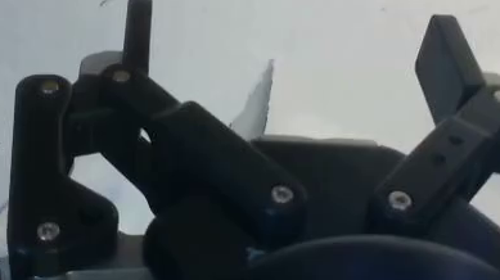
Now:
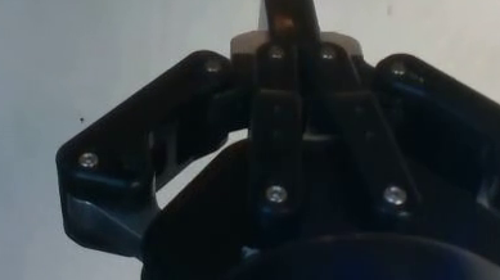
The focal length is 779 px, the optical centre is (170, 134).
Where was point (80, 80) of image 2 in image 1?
out of view
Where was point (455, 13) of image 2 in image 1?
out of view
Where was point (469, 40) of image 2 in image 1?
out of view
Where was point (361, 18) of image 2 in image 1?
out of view
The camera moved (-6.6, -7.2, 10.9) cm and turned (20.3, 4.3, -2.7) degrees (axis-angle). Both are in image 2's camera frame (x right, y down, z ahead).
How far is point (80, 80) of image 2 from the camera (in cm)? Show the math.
In image 1: out of view, so can't triangulate
Depth by eye ≈ 42.8 cm
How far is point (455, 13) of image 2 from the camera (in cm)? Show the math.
In image 1: out of view, so can't triangulate
Depth by eye ≈ 40.7 cm
